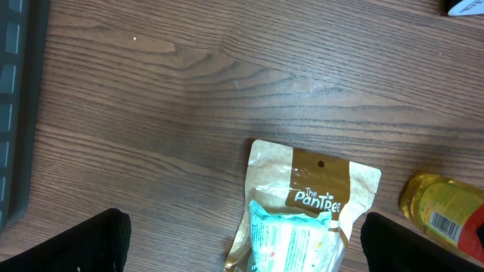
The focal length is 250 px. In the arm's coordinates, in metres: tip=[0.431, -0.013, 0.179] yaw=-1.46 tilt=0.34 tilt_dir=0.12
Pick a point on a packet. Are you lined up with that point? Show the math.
Packet: pixel (301, 181)
Spot straight below the gripper: (242, 146)
Gap right in the picture ≈ 0.059 m
Gap up in the picture ≈ -0.028 m
Picture right, in the arm's axes = (cos(yaw), sin(yaw)) = (cos(-1.46), sin(-1.46)) = (0.111, -0.994)
Picture up, in the arm's axes = (-sin(yaw), cos(yaw)) = (0.994, 0.111)
Move = gap right · picture right + gap up · picture up = 0.059 · (0.111, -0.994) + (-0.028) · (0.994, 0.111) = (-0.021, -0.062) m
Target = tip + move = (0.431, -0.013) + (-0.021, -0.062) = (0.410, -0.075) m
Distance to move = √((-0.021)² + (-0.062)²) = 0.065 m
Lined up (within 0.02 m)? 0.065 ≥ 0.02, so no
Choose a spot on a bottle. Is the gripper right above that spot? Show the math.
Bottle: pixel (441, 201)
Spot straight below the gripper: (242, 146)
Gap right in the picture ≈ 0.189 m
Gap up in the picture ≈ -0.041 m
Picture right, in the arm's axes = (cos(yaw), sin(yaw)) = (cos(-1.46), sin(-1.46)) = (0.111, -0.994)
Picture up, in the arm's axes = (-sin(yaw), cos(yaw)) = (0.994, 0.111)
Move = gap right · picture right + gap up · picture up = 0.189 · (0.111, -0.994) + (-0.041) · (0.994, 0.111) = (-0.020, -0.192) m
Target = tip + move = (0.431, -0.013) + (-0.020, -0.192) = (0.411, -0.205) m
Distance to move = √((-0.020)² + (-0.192)²) = 0.193 m
Lined up (within 0.02 m)? 0.193 ≥ 0.02, so no
